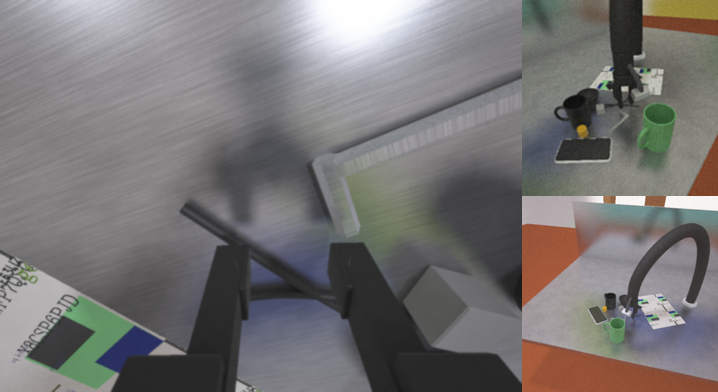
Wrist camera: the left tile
> I'd like to know the distance between the block located at [458, 312] and the spot at pixel [68, 151]. Give it in cm. Answer in a sentence.
From the block located at [458, 312] to the spot at pixel [68, 151] it is 16.9 centimetres.
> Find the depth of the hex key located at [402, 142]. Give it in cm. Answer in a sentence.
The range from the camera to the hex key located at [402, 142] is 8.6 centimetres.
> Depth estimate for the block located at [458, 312], please. Give it in cm. Answer in a sentence.
The camera sees the block located at [458, 312] at a depth of 10.1 centimetres.
> Any idea how far the hex key located at [402, 142] is from the spot at pixel [520, 206] (cm)? Answer in a sentence.
The vector from the hex key located at [402, 142] to the spot at pixel [520, 206] has a length of 7.0 centimetres.
> In the actual world, the spot at pixel [10, 357] is how far from the spot at pixel [500, 228] (cm)? Answer in a sentence.
The spot at pixel [500, 228] lies at a distance from the spot at pixel [10, 357] of about 27.7 centimetres.
> Need to know how much deeper the spot at pixel [10, 357] is than the spot at pixel [364, 9]. Give it in cm. Answer in a sentence.
Depth-wise, the spot at pixel [10, 357] exceeds the spot at pixel [364, 9] by 7.4 centimetres.
> Is the spot at pixel [124, 147] in excess of 4 centimetres from the lens? Return a boolean.
true
